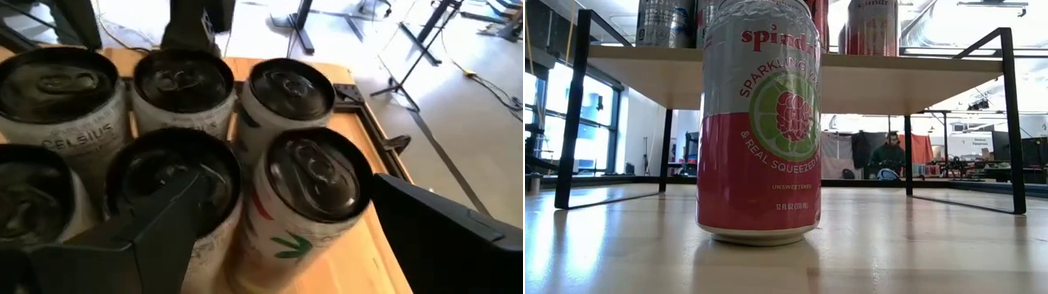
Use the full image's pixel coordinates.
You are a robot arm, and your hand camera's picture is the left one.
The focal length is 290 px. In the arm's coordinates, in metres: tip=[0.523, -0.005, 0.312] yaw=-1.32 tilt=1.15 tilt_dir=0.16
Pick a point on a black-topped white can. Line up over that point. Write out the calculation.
Black-topped white can: at (320, 183)
Where the gripper would land: (279, 217)
Offset right in the picture ≈ 0.018 m
Offset up in the picture ≈ 0.014 m
Picture right, in the arm's axes = (cos(yaw), sin(yaw)) = (cos(-1.32), sin(-1.32)) = (0.248, -0.969)
Picture up, in the arm's axes = (-sin(yaw), cos(yaw)) = (0.969, 0.248)
Move = offset right × picture right + offset up × picture up = 0.018 × (0.248, -0.969) + 0.014 × (0.969, 0.248) = (0.018, -0.014) m
Goal = tip + move = (0.523, -0.005) + (0.018, -0.014) = (0.541, -0.019) m
Length of the move = √(0.018² + (-0.014)²) = 0.023 m
Lined up to begin with (within 0.02 m)? 0.023 ≥ 0.02, so no
